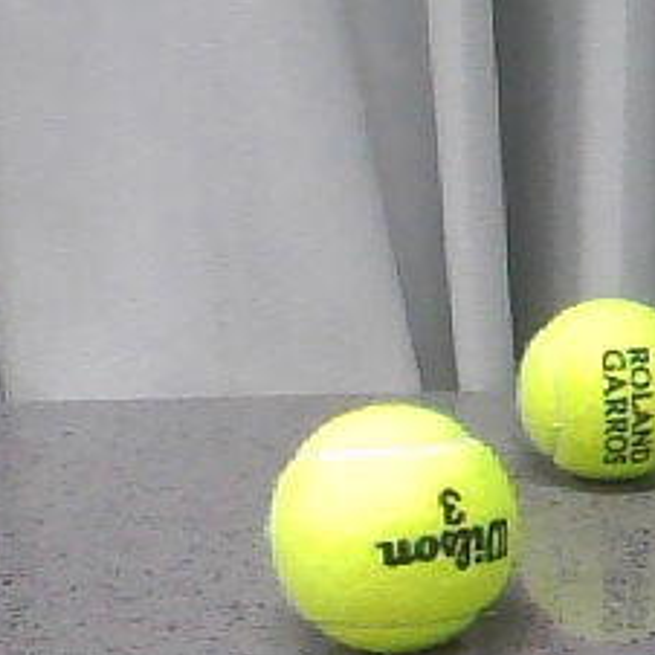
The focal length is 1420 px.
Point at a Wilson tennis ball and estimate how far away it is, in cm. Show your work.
Position in the image: (395, 520)
Edges: (270, 527), (517, 527)
Apparent size = 517 - 270 = 247 px
True size ≈ 6.6 cm
Depth = focal length × true size / apparent size = 1420 × 6.6 / 247 = 37.9 cm
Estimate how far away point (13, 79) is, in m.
0.627
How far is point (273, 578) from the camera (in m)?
0.454
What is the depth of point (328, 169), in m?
0.634
